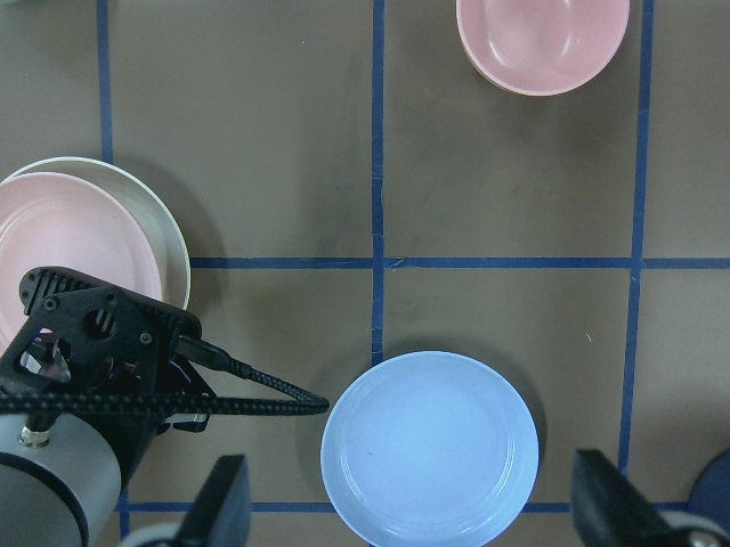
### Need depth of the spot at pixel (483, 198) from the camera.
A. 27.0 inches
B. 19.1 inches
B

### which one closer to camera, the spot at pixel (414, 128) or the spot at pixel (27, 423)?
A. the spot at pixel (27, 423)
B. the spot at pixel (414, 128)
A

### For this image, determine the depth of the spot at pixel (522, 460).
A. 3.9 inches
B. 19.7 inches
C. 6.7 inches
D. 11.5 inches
B

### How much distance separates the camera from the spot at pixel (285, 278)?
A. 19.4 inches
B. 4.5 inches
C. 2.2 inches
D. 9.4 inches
A

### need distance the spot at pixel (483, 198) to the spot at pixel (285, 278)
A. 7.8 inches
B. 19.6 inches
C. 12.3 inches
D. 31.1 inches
A

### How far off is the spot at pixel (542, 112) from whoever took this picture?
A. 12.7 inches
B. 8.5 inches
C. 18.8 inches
C

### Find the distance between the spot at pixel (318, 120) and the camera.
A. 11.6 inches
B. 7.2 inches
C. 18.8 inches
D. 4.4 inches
C

